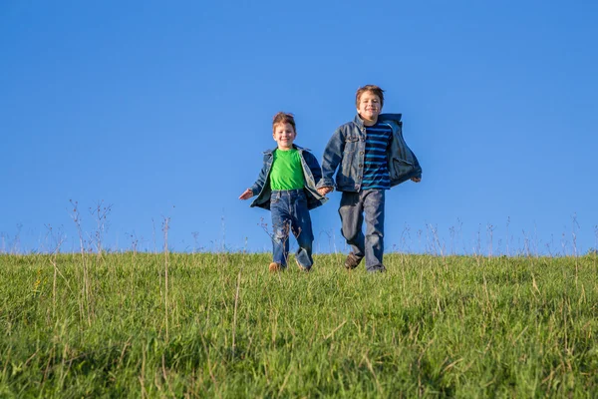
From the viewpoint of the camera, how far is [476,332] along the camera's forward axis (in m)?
4.00

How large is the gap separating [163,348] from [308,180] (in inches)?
191

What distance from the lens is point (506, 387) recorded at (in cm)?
318

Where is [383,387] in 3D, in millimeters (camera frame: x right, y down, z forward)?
(433, 966, 3023)

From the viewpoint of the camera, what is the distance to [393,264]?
27.9 ft

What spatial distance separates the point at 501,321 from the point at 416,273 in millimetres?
2304

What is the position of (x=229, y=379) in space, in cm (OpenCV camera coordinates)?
(-37, 96, 314)

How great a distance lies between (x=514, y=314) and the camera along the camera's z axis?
14.6ft

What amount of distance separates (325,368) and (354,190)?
4.79 metres

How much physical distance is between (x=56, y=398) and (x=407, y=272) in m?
4.35

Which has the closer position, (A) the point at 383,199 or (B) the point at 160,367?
(B) the point at 160,367

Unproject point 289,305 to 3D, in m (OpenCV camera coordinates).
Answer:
(-0.08, 0.88, 4.85)

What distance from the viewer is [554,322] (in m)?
4.27

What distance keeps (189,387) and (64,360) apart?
758mm

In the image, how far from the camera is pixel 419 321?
4312mm

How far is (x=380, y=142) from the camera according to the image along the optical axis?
7945 mm

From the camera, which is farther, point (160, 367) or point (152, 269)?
point (152, 269)

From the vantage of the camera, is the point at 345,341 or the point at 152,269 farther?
the point at 152,269

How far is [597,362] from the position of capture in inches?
143

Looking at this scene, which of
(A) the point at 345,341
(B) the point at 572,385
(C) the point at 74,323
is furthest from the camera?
(C) the point at 74,323

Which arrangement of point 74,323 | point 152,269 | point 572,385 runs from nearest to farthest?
point 572,385 → point 74,323 → point 152,269

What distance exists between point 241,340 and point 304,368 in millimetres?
750

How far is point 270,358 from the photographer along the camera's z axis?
3330 millimetres
